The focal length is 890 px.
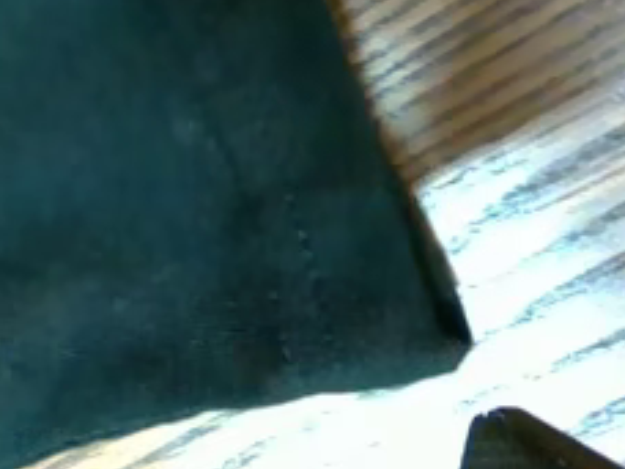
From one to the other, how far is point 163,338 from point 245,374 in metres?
0.014

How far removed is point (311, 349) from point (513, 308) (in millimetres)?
29

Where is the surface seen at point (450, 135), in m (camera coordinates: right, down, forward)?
(0.018, -0.013, 0.125)

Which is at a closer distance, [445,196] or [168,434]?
[445,196]

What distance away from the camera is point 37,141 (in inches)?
4.86

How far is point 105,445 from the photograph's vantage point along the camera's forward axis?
0.506ft

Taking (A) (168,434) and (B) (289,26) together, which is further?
(A) (168,434)

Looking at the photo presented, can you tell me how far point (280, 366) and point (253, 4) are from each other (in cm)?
5.8

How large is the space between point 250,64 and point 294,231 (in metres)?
0.026

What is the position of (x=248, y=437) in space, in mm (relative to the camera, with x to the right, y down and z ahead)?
(-11, 33, 153)

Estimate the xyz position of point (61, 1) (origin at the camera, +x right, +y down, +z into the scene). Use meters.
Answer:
(-0.033, -0.031, 0.113)

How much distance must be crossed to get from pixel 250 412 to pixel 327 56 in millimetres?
62

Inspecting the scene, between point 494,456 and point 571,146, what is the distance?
0.154 feet

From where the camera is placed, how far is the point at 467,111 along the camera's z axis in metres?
0.123

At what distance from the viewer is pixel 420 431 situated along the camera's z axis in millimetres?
152

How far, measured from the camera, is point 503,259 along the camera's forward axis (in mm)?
135

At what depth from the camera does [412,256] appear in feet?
0.442

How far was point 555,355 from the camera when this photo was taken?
14.4 cm

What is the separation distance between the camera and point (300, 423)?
0.496 feet

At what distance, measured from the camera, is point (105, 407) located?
5.86 inches
